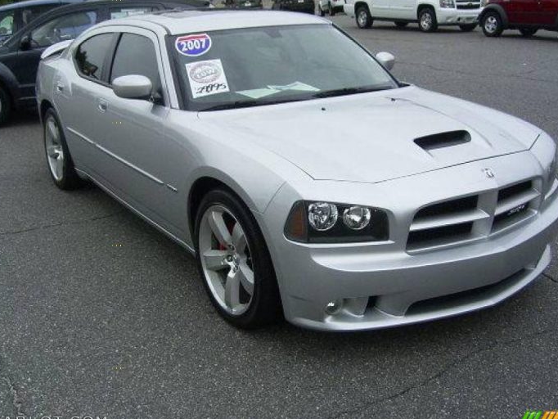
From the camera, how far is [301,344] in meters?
3.43

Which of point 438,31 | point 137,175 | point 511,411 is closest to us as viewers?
point 511,411

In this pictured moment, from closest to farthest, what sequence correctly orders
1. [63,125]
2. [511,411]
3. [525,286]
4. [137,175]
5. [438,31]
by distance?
[511,411], [525,286], [137,175], [63,125], [438,31]

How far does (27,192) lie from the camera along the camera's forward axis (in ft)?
20.9

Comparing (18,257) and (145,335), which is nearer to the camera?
(145,335)

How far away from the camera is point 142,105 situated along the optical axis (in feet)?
14.2

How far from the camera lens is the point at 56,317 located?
3.83 m

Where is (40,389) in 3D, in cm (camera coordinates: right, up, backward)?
(-112, -84, -313)

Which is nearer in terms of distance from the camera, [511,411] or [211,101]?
[511,411]

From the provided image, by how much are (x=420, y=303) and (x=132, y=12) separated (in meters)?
7.89

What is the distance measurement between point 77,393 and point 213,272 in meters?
1.01

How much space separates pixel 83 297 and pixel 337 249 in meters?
1.85

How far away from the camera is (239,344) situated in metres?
3.46

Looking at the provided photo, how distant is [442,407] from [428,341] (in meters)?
0.53

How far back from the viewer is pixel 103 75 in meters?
5.07

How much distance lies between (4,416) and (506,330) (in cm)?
247

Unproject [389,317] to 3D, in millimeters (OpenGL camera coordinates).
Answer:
(512, -501, -3093)

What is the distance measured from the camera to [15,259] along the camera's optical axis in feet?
15.6

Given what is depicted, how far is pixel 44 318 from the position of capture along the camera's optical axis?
3.81 meters

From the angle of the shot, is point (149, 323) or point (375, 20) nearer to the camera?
point (149, 323)

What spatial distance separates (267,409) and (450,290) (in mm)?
993

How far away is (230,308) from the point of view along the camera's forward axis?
3584 millimetres

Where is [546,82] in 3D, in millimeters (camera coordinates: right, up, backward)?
(4532, 2152, -11294)
